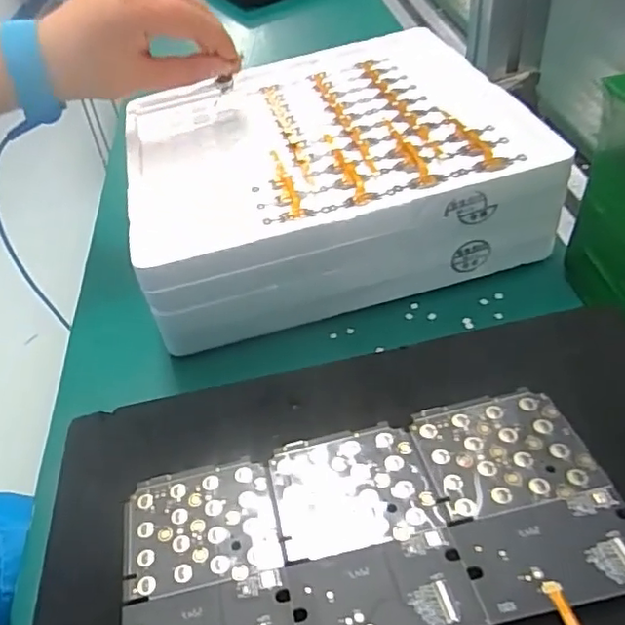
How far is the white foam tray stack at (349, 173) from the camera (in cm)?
37.3
